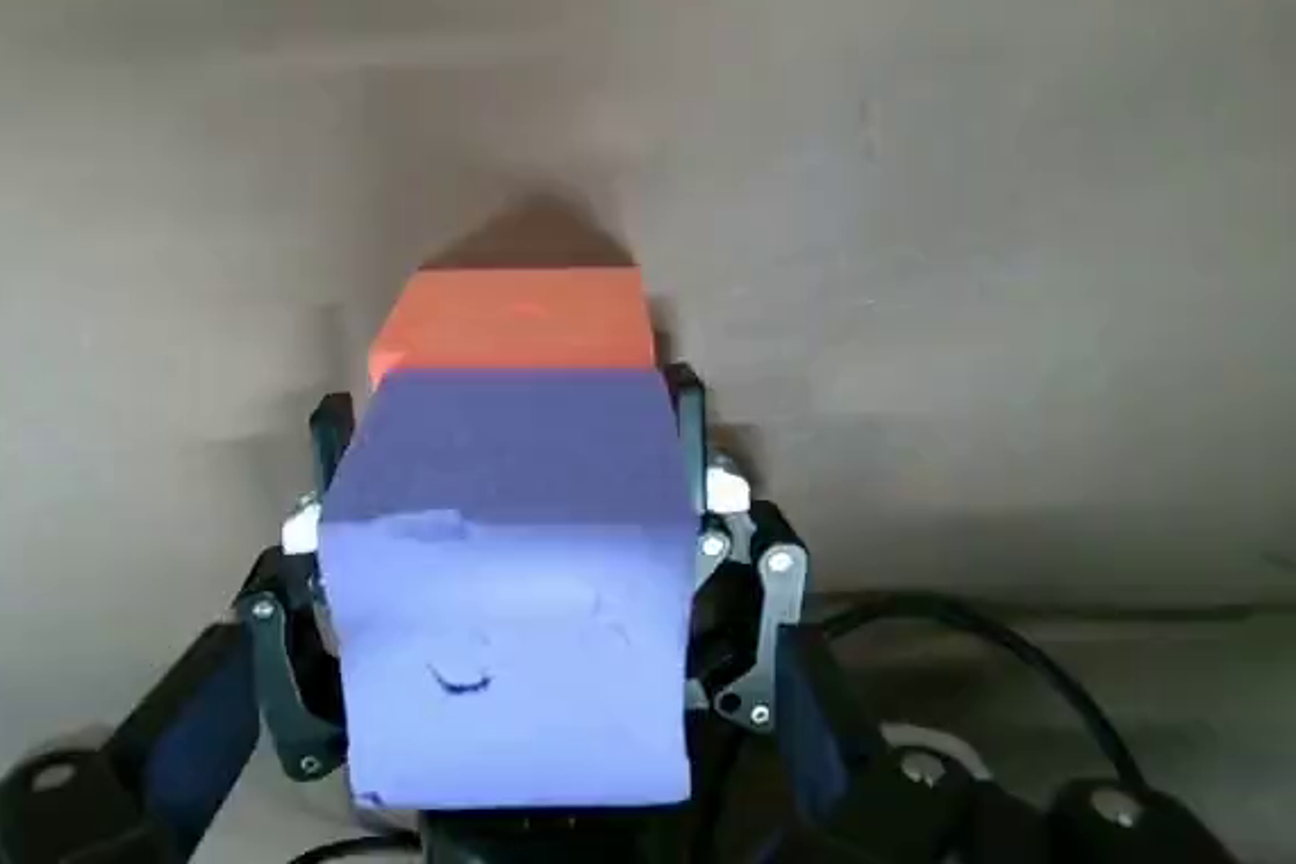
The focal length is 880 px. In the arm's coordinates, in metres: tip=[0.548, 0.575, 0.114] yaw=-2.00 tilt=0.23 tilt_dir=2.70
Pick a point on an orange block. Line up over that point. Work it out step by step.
Orange block: at (514, 321)
Where the gripper would land: (523, 630)
Offset right in the picture: about -0.005 m
Offset up in the picture: about 0.035 m
Picture right, in the arm's axes = (cos(yaw), sin(yaw)) = (cos(-2.00), sin(-2.00)) = (-0.416, -0.909)
Picture up, in the arm's axes = (-sin(yaw), cos(yaw)) = (0.909, -0.416)
Move = offset right * picture right + offset up * picture up = -0.005 * (-0.416, -0.909) + 0.035 * (0.909, -0.416) = (0.034, -0.010) m
Goal = tip + move = (0.548, 0.575) + (0.034, -0.010) = (0.582, 0.565) m
Distance to move = sqrt(0.034^2 + (-0.010)^2) = 0.035 m
Lined up before moving (within 0.02 m)? 0.035 >= 0.02, so no
